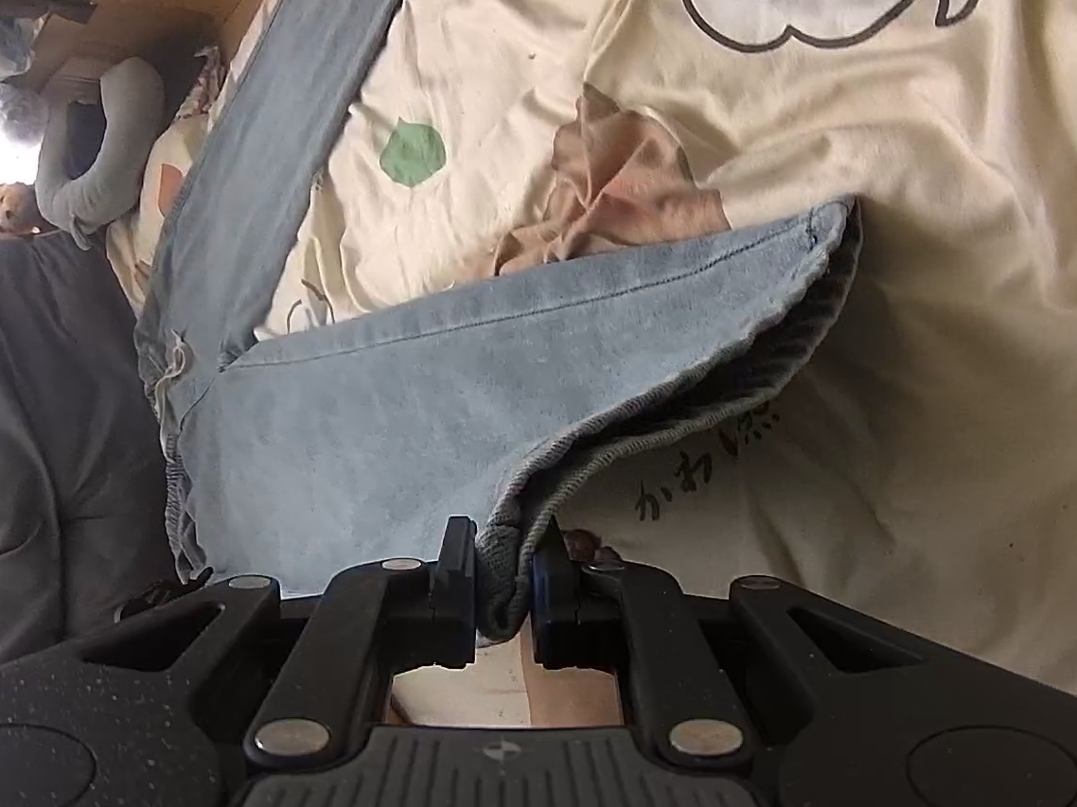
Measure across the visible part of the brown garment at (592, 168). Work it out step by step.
Real span: about 7.2 cm
Opposite edges: (580, 100), (608, 250)
Span in the image = sqrt((608 - 580)^2 + (250 - 100)^2) = 153 px
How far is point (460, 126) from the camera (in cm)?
42.4
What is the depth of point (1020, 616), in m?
0.179
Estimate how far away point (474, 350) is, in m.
0.394
